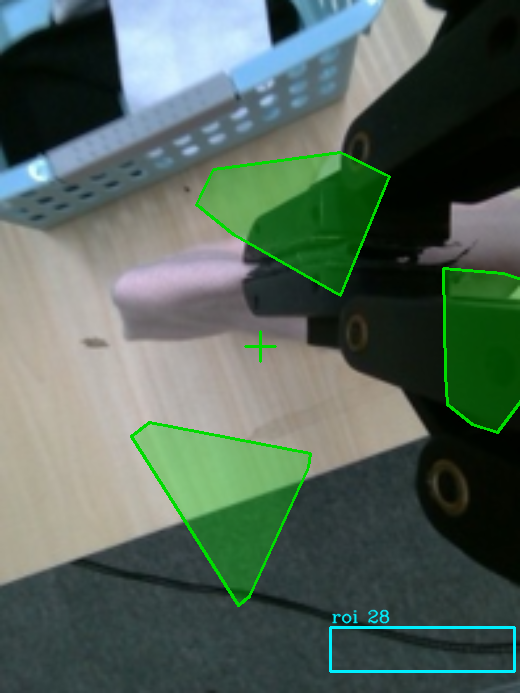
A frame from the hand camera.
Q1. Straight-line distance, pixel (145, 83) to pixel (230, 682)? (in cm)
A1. The Euclidean distance from pixel (145, 83) to pixel (230, 682) measures 103.7 centimetres.

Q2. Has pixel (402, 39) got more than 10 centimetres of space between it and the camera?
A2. yes

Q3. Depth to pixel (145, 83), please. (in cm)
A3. The camera is separated from pixel (145, 83) by 24.2 centimetres.

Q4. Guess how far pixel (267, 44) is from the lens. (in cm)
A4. Looking through the camera, pixel (267, 44) is about 23.6 centimetres away.

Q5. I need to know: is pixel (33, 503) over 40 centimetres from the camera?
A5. no

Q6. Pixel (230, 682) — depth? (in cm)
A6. The distance from the camera to pixel (230, 682) comes out to 93.1 centimetres.

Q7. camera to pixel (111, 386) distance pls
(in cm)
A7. Seen from the camera, pixel (111, 386) lies at a depth of 27.2 centimetres.

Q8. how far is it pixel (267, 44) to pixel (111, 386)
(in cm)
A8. The vector from pixel (267, 44) to pixel (111, 386) has a length of 20.6 centimetres.

